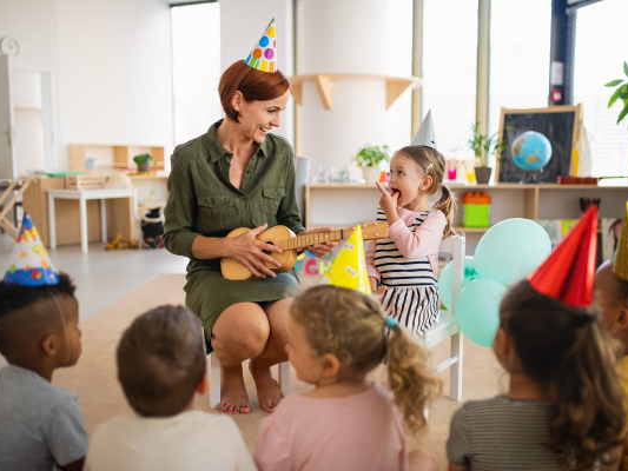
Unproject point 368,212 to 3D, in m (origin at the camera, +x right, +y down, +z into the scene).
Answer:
(0.43, -0.18, 4.37)

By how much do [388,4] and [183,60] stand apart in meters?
4.84

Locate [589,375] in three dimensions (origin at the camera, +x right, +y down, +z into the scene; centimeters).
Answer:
(43, 22, 86)

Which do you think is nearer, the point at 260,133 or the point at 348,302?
the point at 348,302

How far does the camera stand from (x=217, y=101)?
856 centimetres

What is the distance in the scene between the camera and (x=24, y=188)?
523 cm

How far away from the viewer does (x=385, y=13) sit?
4.94m

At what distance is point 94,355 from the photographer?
2.46 meters

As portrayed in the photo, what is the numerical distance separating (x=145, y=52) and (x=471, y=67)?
198 inches

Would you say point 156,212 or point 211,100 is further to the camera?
point 211,100

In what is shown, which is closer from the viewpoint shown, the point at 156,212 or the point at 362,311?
the point at 362,311

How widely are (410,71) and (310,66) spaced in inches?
88.0

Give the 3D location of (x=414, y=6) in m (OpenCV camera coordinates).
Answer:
(1.21, -2.78, 6.74)

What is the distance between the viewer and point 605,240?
3.97 meters

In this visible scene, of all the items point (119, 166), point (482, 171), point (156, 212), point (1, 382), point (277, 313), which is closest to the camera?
point (1, 382)

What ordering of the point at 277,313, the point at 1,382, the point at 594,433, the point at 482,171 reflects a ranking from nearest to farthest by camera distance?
the point at 594,433 → the point at 1,382 → the point at 277,313 → the point at 482,171

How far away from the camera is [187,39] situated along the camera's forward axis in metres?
8.83

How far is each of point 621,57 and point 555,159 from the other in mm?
1494

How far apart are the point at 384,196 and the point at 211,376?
31.3 inches

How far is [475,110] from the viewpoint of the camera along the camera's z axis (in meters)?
6.60

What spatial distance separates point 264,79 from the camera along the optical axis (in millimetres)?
1734

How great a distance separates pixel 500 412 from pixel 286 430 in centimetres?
36

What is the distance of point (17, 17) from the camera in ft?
23.7
